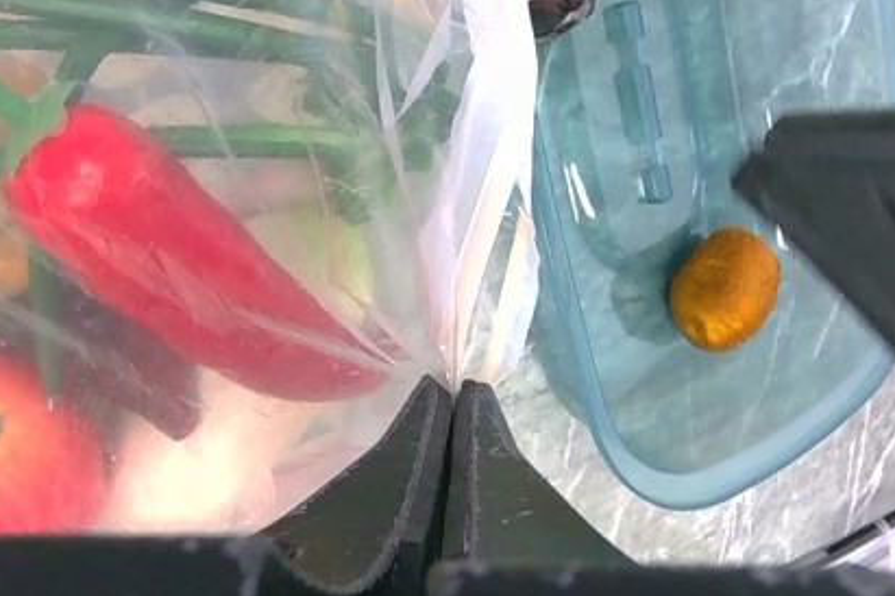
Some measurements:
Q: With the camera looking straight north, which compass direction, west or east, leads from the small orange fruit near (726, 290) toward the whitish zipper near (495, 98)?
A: west
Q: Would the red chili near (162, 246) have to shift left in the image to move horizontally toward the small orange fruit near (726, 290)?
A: no
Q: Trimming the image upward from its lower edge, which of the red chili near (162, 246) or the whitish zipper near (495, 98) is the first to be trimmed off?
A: the red chili
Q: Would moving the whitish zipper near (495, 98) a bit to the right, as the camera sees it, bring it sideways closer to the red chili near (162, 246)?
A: no
